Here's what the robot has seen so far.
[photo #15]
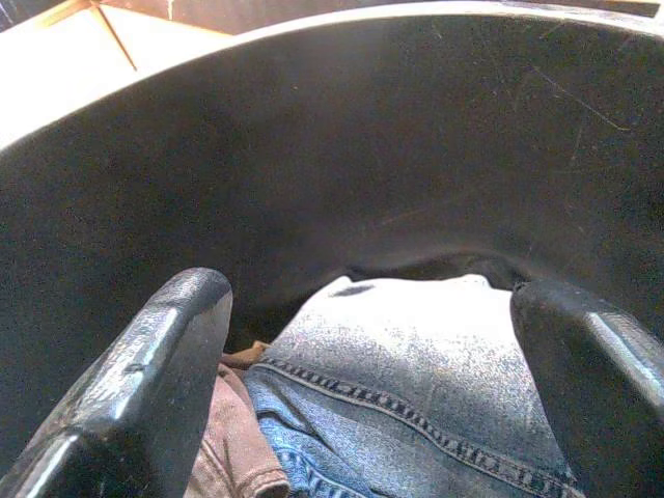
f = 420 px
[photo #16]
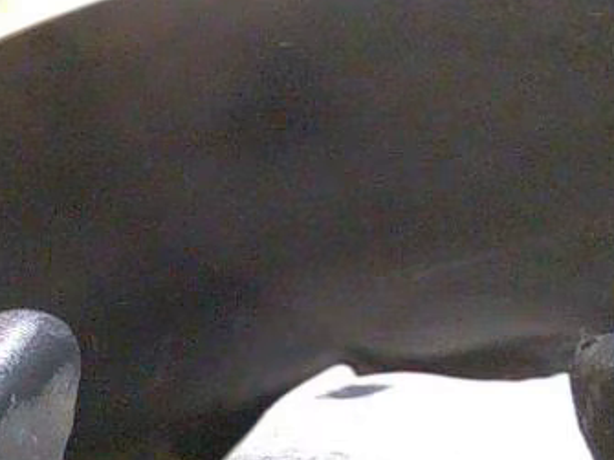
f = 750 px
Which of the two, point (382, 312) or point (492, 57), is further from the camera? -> Point (382, 312)
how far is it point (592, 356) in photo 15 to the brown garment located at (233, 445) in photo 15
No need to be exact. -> 20 cm
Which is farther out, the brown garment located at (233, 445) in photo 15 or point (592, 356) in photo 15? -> The brown garment located at (233, 445) in photo 15
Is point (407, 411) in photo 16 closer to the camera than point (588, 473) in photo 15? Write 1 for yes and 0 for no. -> 0
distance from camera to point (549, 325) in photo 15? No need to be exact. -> 9 cm
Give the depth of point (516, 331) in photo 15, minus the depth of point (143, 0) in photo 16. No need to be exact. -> -11 cm
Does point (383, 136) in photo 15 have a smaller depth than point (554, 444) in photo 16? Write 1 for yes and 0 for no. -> 1
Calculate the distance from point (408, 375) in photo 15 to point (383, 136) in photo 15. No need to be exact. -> 14 cm
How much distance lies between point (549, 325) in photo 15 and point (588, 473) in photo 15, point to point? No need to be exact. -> 3 cm
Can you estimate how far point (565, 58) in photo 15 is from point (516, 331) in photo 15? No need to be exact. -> 12 cm
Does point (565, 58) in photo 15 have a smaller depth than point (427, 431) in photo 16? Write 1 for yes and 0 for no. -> 1
